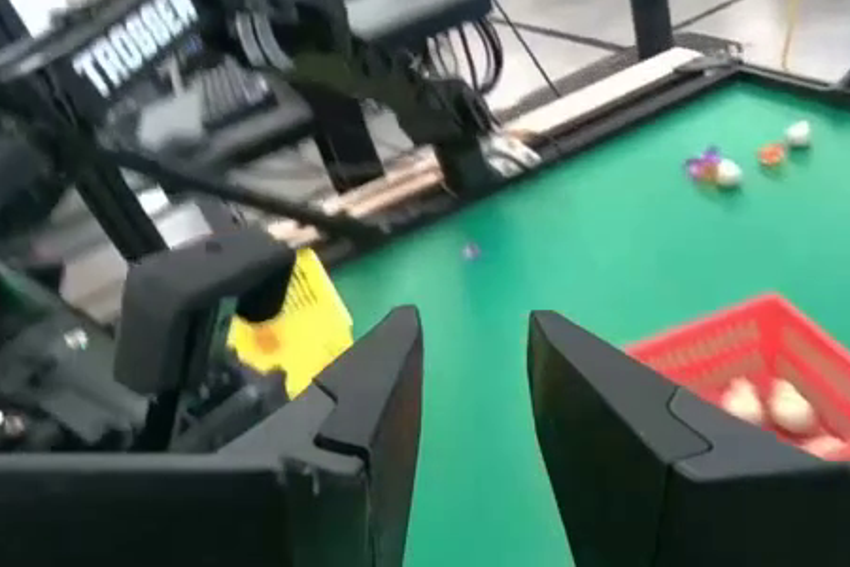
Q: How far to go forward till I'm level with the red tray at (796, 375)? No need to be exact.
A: 22 centimeters ahead.
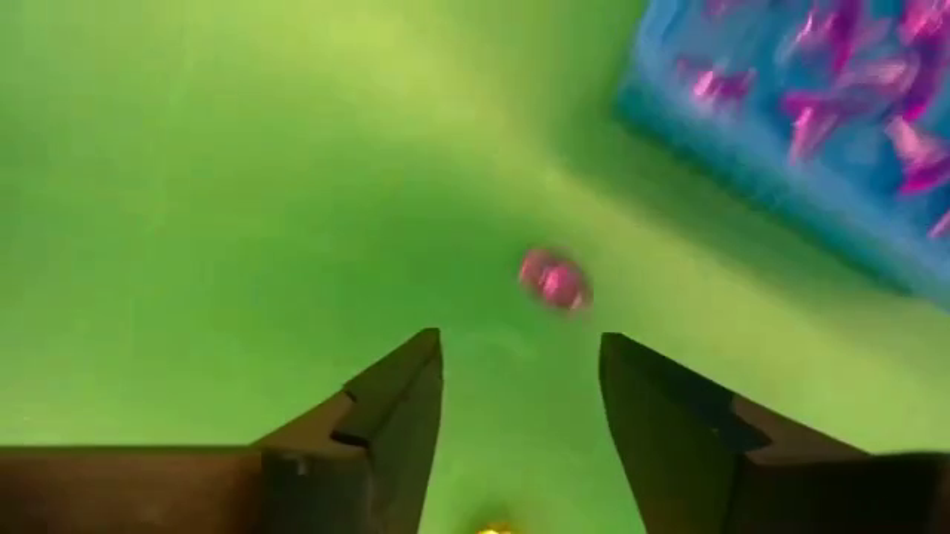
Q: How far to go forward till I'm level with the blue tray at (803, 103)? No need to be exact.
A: 4 centimeters ahead.
